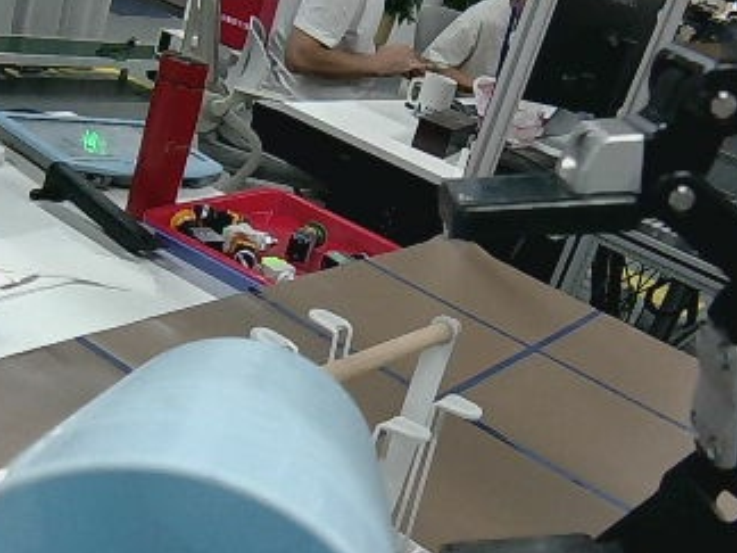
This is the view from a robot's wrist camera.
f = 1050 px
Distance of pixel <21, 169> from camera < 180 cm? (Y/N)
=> Y.
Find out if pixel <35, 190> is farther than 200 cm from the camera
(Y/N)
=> N.
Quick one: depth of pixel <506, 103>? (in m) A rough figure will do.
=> Approximately 1.36 m.
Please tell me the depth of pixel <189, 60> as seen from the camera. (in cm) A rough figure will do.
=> 131 cm, roughly.
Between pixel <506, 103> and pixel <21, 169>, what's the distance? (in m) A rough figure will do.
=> approx 0.65 m
